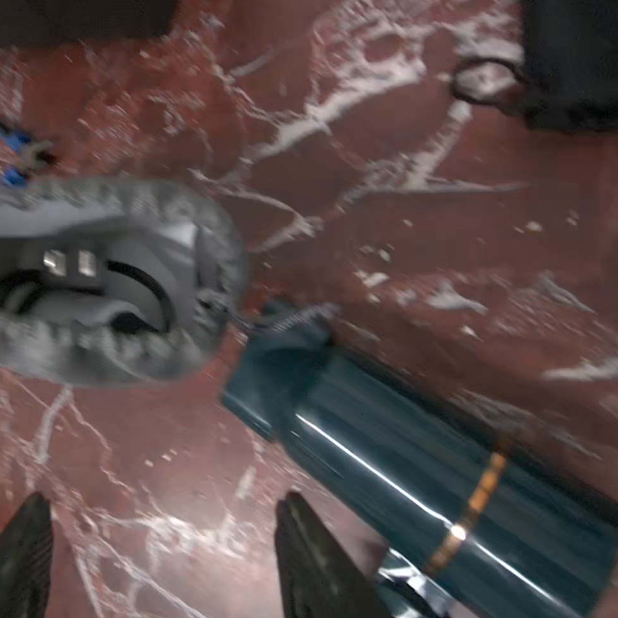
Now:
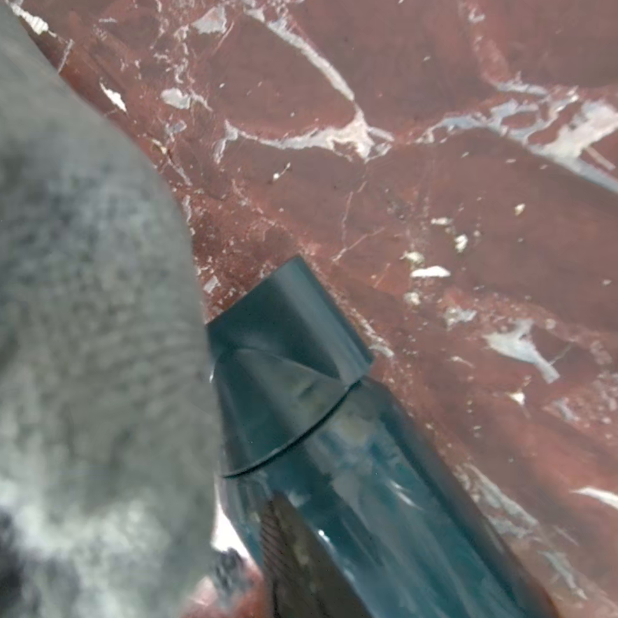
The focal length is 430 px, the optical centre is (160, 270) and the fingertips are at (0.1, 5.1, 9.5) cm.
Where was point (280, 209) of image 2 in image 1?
[275, 281]
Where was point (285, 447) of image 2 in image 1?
[297, 392]
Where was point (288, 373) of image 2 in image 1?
[293, 357]
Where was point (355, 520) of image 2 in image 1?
[321, 407]
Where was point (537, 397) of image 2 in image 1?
[480, 326]
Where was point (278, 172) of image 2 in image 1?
[267, 262]
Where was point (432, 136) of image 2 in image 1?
[341, 208]
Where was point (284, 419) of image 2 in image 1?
[293, 378]
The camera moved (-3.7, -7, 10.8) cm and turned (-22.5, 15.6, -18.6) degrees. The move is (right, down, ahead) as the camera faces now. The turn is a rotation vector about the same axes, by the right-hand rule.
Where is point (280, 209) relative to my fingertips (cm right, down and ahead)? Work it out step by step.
Same point in image 1: (275, 281)
Lens distortion: small
Without the rotation = (275, 281) rotated by (22.5, -15.6, 18.6) degrees = (177, 128)
Disparity in x = 177 - 280 = -103 px
Pixels from centre = 177 - 160 = 17 px
Depth = (focal length · move right - pixels from centre · move ahead) / disparity = (430 · (-3.7) - 17 · 10.8) / (-103) = (-1591 - 183.6) / (-103) = -1774.6 / (-103) = 17.2 cm
Right of the camera = (x - centre x) · depth / focal length = (280 - 160) · 17.2 / 430 = 4.8 cm
Down from the camera = (y - centre y) · depth / focal length = (209 - 270) · 17.2 / 430 = -2.4 cm
Offset = (right, down, depth) - fingertips = (4.8, -2.4, 17.2) - (0.1, 5.1, 9.5) = (4.7, -7.5, 7.7) cm
If I closed now, would that point be between the fingertips? no
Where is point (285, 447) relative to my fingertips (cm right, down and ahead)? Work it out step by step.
Same point in image 1: (297, 392)
Lens distortion: small
Without the rotation = (297, 392) rotated by (22.5, -15.6, 18.6) degrees = (157, 236)
Disparity in y = 236 - 447 = -211 px
Pixels from centre = 236 - 270 = -34 px
Depth = (focal length · move down - pixels from centre · move ahead) / disparity = (430 · (-7) - (-34) · 10.8) / (-211) = (-3010 - (-367.2)) / (-211) = -2642.8 / (-211) = 12.5 cm
Right of the camera ≈ 3.6 cm
Down from the camera ≈ 4.8 cm
Offset = (right, down, depth) - fingertips = (3.6, 4.8, 12.5) - (0.1, 5.1, 9.5) = (3.5, -0.3, 3.0) cm
If I closed now, would that point be between the fingertips? no
